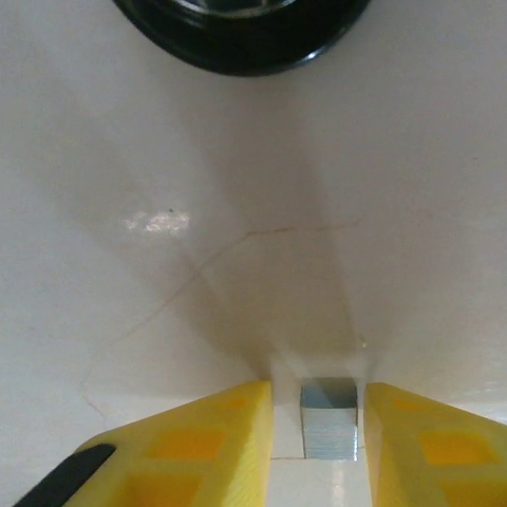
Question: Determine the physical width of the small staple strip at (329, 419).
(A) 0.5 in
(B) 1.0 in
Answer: A

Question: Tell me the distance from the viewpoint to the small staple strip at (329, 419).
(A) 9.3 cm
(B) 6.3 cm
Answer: A

